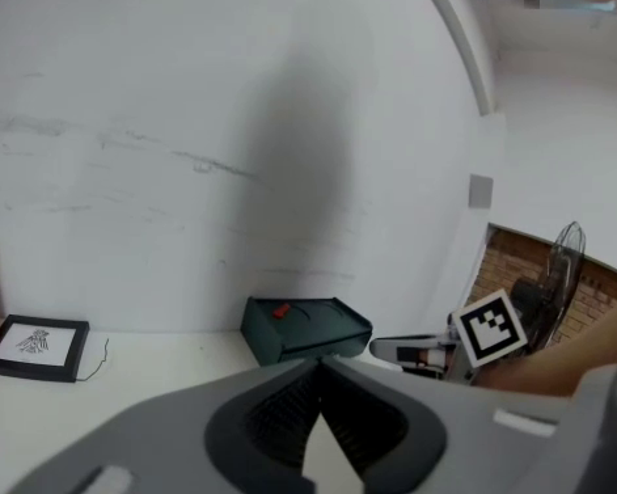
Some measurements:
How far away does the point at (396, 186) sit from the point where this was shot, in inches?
21.1 inches
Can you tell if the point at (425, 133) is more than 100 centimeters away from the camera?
No
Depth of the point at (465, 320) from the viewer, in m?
0.163 meters
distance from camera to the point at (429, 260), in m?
0.857 meters
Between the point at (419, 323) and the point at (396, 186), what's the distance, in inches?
38.5 inches
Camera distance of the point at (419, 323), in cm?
109.8 centimeters
